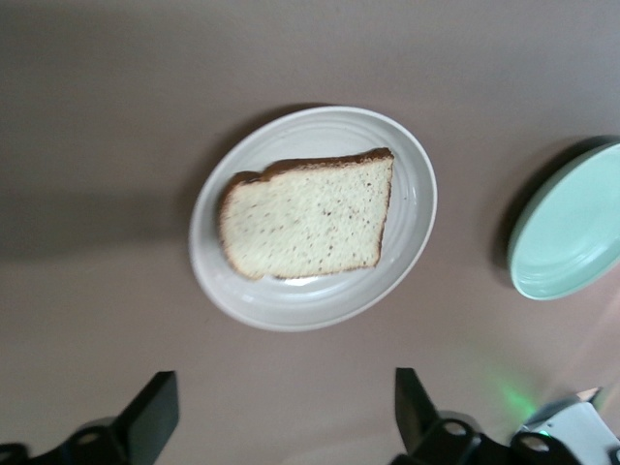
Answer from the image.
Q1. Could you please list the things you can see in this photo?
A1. There is a slice of bread on a white plate, a mint-green dish, black gripper fingers and a partly visible pale device near a green glow.

Q2. Less than 22 cm between the lens and the bread located at (307, 217)? Reply YES or NO.
A2. NO

Q3. Could you check which is nearer to the camera, the plate located at (414, 193) or the surface at (102, 133)?
A3. surface at (102, 133)

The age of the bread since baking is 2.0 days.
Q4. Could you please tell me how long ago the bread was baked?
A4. 2.0 days ago

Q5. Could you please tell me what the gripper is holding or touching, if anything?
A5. The gripper does not appear to be holding or touching anything.

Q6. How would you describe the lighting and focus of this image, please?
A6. Dim and slightly blurry, with soft shadows.

